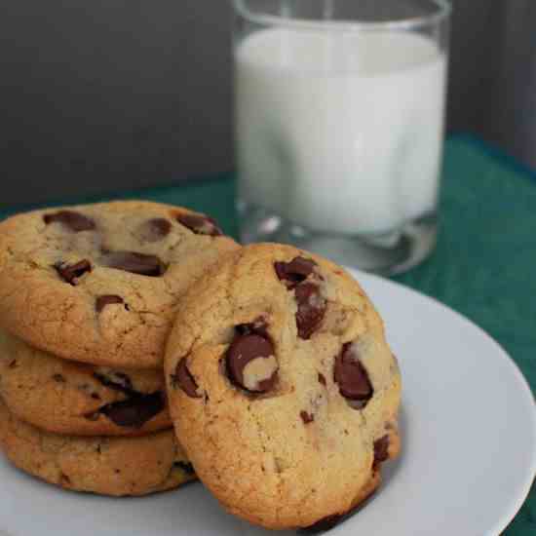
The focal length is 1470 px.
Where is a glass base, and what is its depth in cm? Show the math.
Location: (345, 245)
Edge pixels: (240, 225), (431, 250)
Size in the image = √((431 - 240)² + (250 - 225)²) = 193 px
True size ≈ 7.2 cm
Depth = focal length × true size / size in the image = 1470 × 7.2 / 193 = 54.8 cm
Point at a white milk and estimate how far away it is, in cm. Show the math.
Location: (339, 127)
Edge pixels: (236, 84), (439, 170)
Size in the image = √((439 - 236)² + (170 - 84)²) = 220 px
True size ≈ 7.9 cm
Depth = focal length × true size / size in the image = 1470 × 7.9 / 220 = 52.8 cm
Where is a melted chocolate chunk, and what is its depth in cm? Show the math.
Location: (134, 409)
Edge pixels: (99, 412), (164, 402)
Size in the image = √((164 - 99)² + (412 - 402)²) = 66 px
True size ≈ 1.8 cm
Depth = focal length × true size / size in the image = 1470 × 1.8 / 66 = 40.1 cm
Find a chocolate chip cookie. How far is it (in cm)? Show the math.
Location: (284, 388)
Edge pixels: (252, 246), (313, 524)
Size in the image = √((313 - 252)² + (524 - 246)²) = 285 px
True size ≈ 7.4 cm
Depth = focal length × true size / size in the image = 1470 × 7.4 / 285 = 38.2 cm
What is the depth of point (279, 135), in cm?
53.2
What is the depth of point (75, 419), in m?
0.40
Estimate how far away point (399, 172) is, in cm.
53.8
